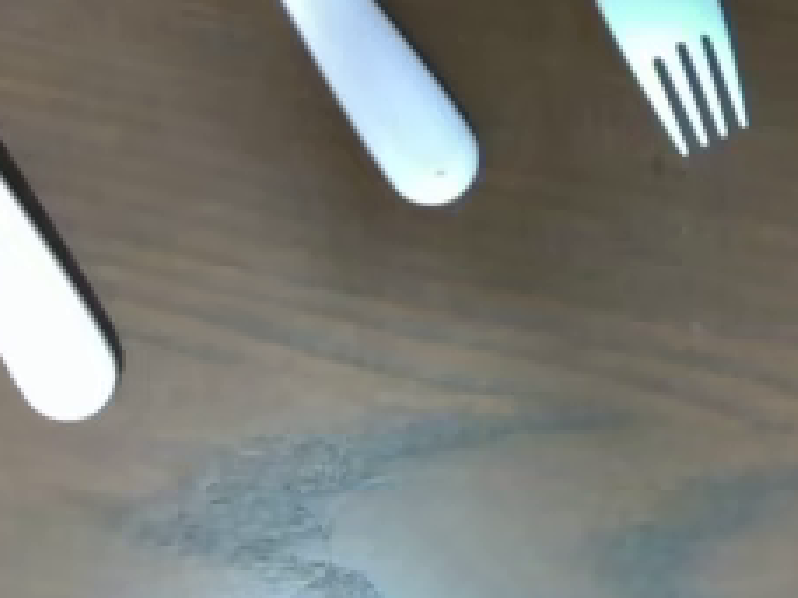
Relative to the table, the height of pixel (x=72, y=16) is zero millimetres.
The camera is two hundred sixty-nine millimetres above the table.
